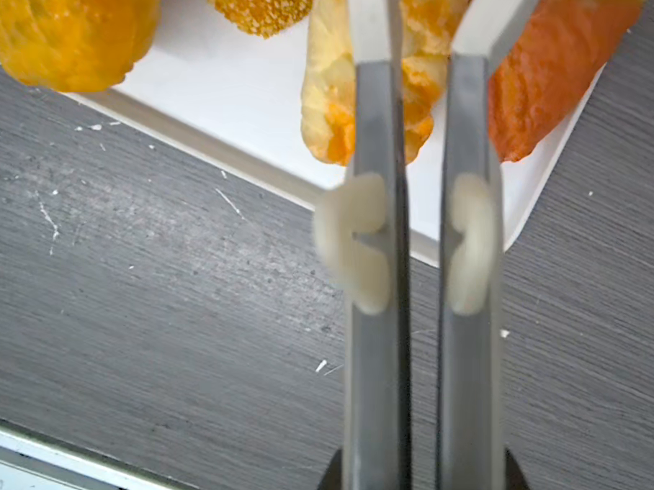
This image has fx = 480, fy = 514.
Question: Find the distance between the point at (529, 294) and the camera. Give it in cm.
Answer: 25.5 centimeters

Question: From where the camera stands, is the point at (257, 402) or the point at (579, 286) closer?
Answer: The point at (579, 286)

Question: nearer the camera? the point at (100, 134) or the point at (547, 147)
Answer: The point at (547, 147)

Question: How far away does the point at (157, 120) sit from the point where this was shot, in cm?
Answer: 24.9 centimeters

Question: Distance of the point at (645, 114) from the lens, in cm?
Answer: 21.8 centimeters

